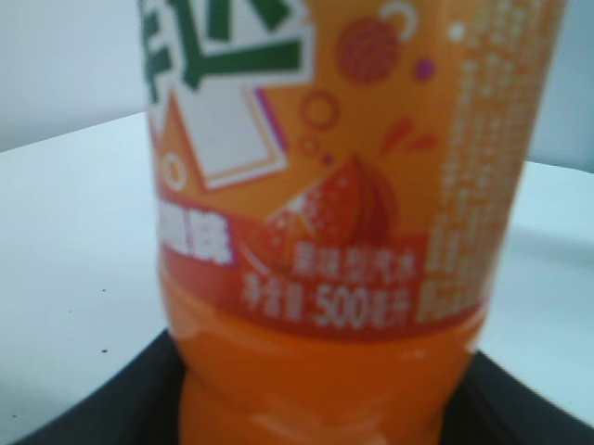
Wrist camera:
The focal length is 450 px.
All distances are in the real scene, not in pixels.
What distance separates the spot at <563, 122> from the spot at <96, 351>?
522 mm
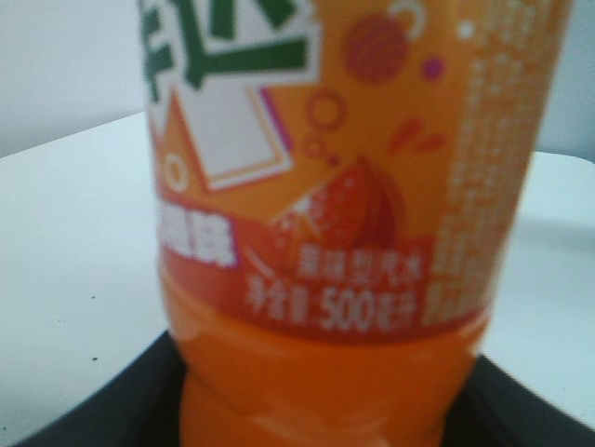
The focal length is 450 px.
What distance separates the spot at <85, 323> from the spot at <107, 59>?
471 mm
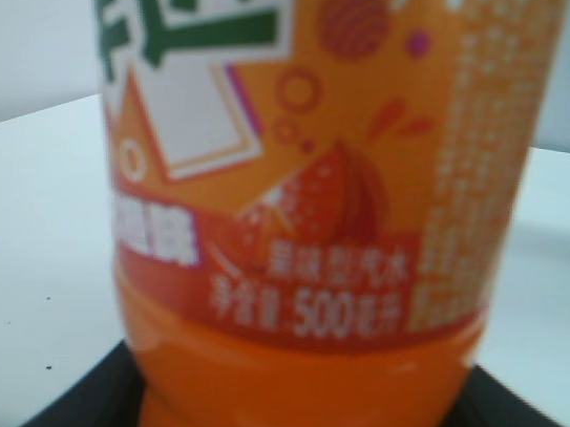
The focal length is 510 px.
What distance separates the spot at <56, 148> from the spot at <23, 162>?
39 mm
